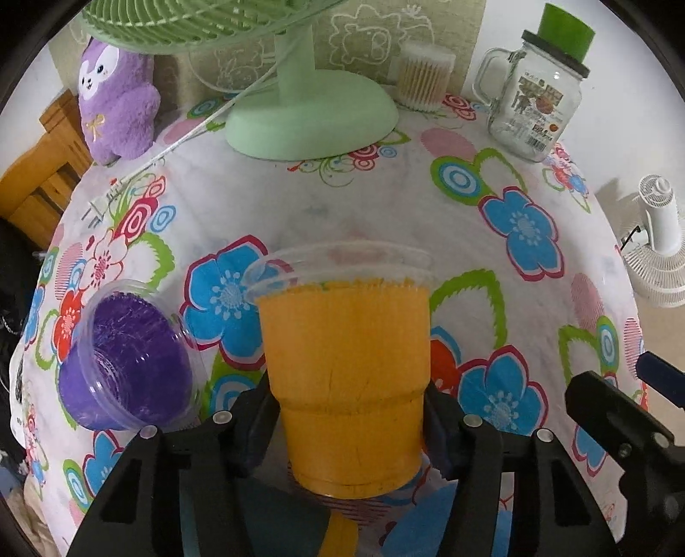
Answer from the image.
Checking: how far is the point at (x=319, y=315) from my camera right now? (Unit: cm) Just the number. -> 7.3
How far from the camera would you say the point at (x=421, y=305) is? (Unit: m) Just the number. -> 0.085
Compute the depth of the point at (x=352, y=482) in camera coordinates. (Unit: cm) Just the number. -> 7.0
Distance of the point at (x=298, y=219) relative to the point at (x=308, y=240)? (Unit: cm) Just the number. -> 1.9
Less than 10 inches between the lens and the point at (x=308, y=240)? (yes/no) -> yes
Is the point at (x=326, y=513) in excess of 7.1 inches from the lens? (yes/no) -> no
